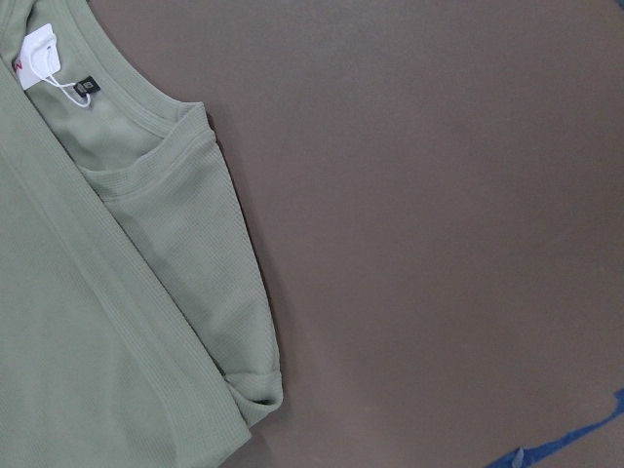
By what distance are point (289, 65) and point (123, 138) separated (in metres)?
0.123

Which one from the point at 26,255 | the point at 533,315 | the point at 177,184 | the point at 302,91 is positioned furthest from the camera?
the point at 26,255

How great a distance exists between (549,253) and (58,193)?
0.313m

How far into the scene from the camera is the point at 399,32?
257 millimetres

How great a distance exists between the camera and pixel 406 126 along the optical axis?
0.830ft

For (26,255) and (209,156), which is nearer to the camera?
(209,156)

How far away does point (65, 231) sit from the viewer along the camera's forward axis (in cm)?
31.3

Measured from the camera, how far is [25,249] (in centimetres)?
32.2

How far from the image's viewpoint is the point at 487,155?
9.47 inches

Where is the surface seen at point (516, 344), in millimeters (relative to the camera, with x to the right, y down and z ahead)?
(105, 58, 232)

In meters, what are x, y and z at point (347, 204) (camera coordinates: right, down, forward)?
(0.020, -0.016, 0.258)

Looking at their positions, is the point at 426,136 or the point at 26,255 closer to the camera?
the point at 426,136

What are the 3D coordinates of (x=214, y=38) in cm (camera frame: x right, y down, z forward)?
(-6.3, -12.4, 28.7)

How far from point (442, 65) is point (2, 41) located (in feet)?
1.043

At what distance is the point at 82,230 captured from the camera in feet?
1.014

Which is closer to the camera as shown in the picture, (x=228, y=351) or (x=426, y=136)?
(x=426, y=136)

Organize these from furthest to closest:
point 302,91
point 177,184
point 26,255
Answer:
point 26,255 → point 177,184 → point 302,91

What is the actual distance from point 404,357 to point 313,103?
0.505 ft

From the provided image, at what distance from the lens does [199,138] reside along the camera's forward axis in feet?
0.935

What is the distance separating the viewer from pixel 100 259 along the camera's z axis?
0.996 ft

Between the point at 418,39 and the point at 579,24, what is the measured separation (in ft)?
0.266

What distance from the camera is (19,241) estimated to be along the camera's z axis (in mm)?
324

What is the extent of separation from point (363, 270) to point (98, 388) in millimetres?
194
